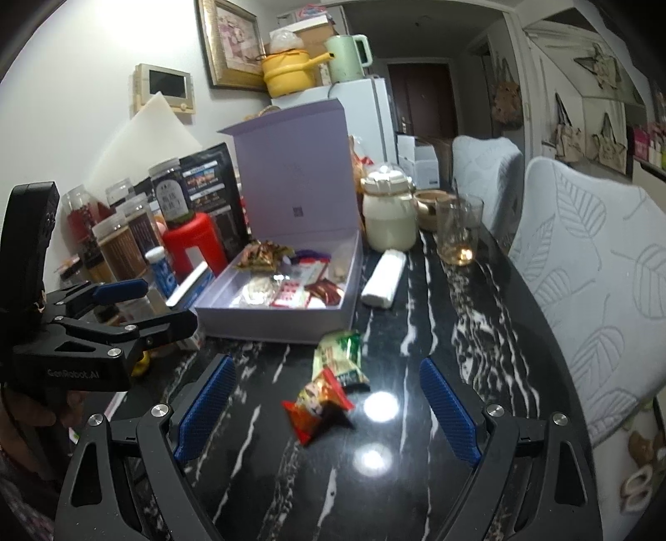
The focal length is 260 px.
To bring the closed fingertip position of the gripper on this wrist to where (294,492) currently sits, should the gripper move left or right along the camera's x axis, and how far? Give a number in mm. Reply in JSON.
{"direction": "left", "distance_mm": 31}

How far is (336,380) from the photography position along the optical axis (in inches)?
9.35

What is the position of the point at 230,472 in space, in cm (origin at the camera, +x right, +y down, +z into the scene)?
(-9.6, 18.6, 18.9)

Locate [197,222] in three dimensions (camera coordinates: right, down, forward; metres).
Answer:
(-0.224, -0.106, 0.391)

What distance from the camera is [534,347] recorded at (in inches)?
9.32

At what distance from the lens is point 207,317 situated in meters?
0.345

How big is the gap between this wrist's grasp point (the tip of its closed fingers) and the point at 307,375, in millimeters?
172

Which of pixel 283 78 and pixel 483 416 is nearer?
pixel 483 416

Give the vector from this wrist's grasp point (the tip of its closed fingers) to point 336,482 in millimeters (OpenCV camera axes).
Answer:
(6, 137, 46)

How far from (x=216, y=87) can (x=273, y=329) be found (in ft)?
3.032

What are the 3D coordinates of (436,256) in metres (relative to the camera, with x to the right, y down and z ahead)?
(0.203, -0.052, 0.449)

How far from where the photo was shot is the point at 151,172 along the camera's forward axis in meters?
0.317

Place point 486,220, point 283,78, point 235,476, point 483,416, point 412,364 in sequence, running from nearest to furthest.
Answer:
point 483,416 < point 235,476 < point 412,364 < point 486,220 < point 283,78

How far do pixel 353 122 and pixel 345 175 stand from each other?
727 mm

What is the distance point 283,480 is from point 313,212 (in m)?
0.419

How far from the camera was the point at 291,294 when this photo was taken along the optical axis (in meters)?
0.407

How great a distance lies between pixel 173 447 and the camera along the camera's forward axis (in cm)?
5.7

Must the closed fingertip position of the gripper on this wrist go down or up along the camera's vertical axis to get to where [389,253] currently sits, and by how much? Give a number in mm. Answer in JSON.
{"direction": "up", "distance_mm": 91}

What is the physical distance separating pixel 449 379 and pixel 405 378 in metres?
0.183

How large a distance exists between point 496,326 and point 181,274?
1.625 ft

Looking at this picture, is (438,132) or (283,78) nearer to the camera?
(283,78)

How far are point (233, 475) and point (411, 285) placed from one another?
13.96 inches

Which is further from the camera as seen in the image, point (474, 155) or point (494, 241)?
point (474, 155)

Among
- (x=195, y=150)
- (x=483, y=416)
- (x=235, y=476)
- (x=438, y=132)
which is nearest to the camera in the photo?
(x=483, y=416)

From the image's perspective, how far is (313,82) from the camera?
2.896 feet

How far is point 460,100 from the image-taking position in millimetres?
2601

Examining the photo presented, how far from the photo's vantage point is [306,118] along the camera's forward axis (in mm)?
380
